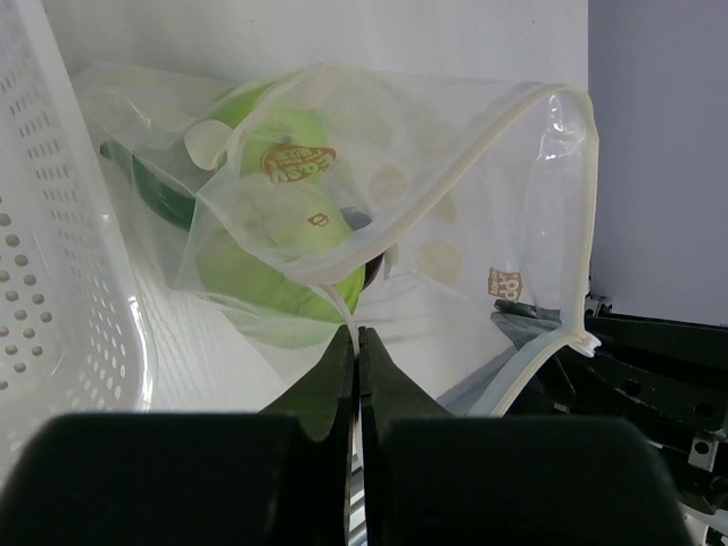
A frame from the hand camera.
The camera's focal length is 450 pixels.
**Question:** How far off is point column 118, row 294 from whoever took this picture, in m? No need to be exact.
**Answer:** Roughly 0.21 m.

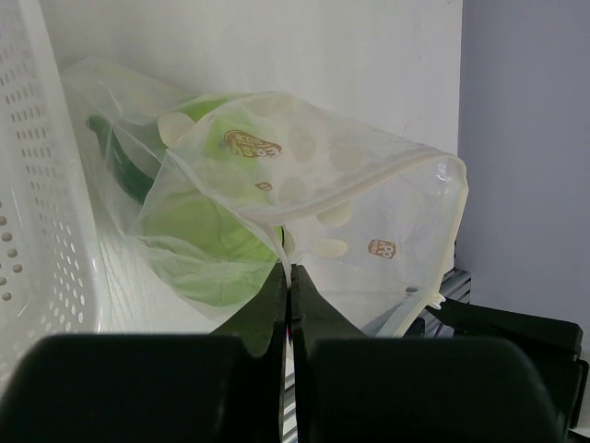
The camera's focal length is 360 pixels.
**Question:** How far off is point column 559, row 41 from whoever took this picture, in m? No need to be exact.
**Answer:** Roughly 0.59 m.

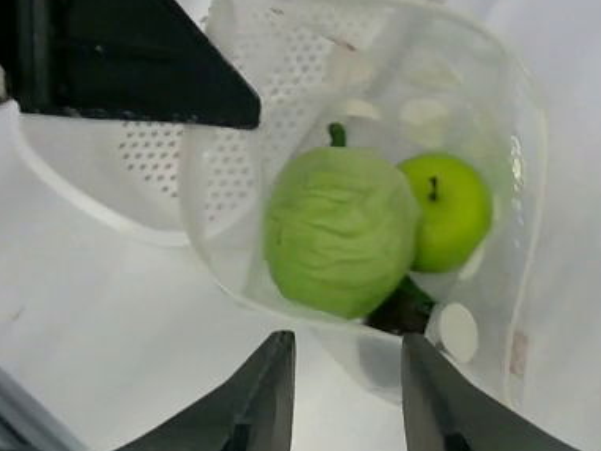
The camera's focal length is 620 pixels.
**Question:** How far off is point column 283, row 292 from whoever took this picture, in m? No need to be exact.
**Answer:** Roughly 0.33 m.

